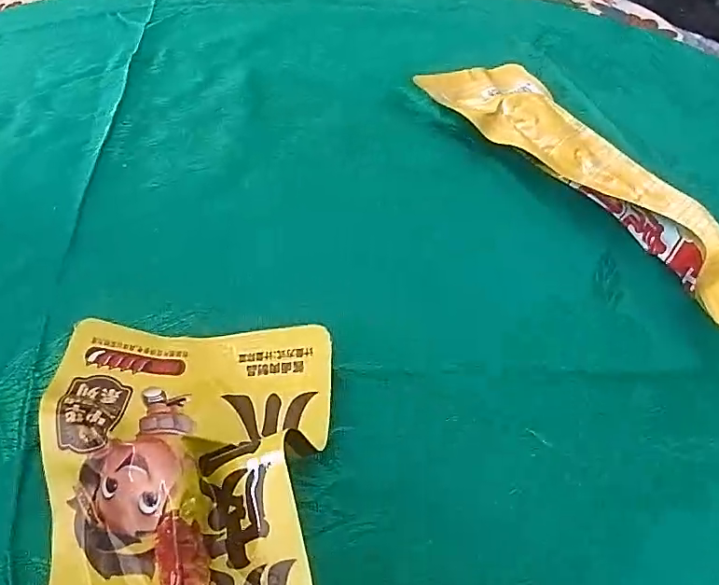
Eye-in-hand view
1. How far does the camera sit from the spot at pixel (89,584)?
about 88 millimeters
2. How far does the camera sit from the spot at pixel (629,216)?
about 203 millimeters
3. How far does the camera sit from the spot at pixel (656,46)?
about 440 millimeters
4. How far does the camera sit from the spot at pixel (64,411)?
about 118 millimeters
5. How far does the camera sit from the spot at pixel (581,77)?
about 319 millimeters
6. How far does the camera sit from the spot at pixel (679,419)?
about 150 millimeters
